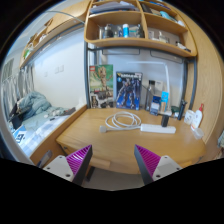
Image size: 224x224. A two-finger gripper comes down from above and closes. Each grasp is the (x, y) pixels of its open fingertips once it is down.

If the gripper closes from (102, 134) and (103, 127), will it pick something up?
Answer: Yes

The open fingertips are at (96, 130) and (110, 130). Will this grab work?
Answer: Yes

